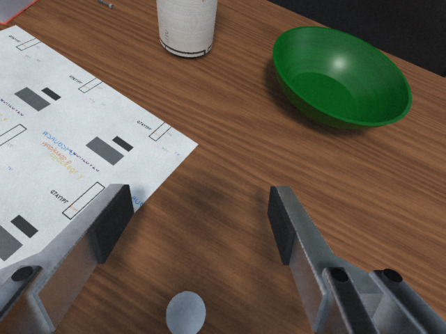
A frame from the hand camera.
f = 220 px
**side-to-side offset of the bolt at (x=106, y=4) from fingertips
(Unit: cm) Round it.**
Left 11 cm.

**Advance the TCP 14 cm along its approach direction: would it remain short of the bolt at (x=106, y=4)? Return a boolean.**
True

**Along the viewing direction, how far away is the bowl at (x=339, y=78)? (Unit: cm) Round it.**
24 cm.

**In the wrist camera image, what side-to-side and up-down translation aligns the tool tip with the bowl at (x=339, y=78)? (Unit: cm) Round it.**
Right 14 cm / up 5 cm.

